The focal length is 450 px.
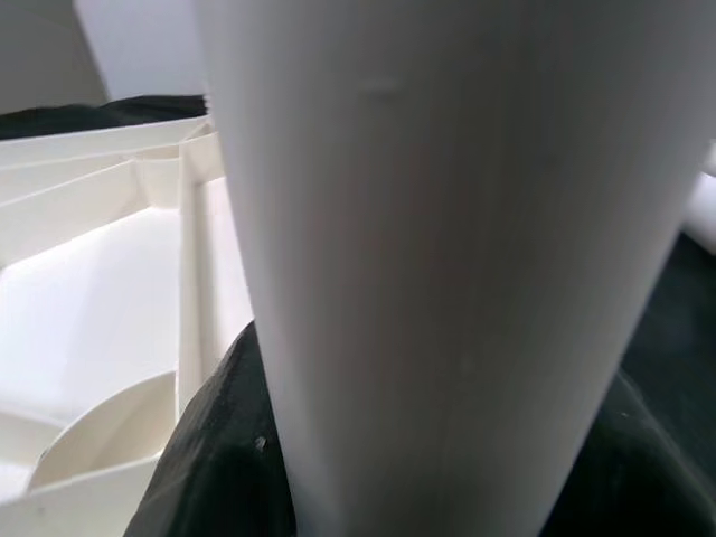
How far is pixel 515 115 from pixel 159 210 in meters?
0.298

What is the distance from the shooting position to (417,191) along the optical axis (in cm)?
4.7

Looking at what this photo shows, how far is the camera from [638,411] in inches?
2.45

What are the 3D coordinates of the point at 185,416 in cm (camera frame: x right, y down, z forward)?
(-2.4, 2.2, 6.3)

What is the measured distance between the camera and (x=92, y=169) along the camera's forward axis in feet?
0.969

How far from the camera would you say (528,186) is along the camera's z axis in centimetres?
4.6

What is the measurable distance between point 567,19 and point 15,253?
0.312 metres

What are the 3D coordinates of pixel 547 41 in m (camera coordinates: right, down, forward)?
(0.017, -0.020, 0.041)

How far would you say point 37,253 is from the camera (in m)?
0.268

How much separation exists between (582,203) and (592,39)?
0.052 feet

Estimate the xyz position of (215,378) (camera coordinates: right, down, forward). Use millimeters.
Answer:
(-21, 17, 66)

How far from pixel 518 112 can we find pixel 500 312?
2.3 centimetres

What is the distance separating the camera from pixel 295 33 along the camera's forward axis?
44 millimetres

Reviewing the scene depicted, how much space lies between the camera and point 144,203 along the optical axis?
0.303 meters

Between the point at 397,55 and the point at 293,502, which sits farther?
the point at 293,502

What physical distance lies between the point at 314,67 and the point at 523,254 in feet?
0.097

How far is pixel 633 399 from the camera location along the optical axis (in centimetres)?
6.4

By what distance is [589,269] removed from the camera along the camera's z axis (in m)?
0.052

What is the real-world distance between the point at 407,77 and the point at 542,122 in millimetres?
14
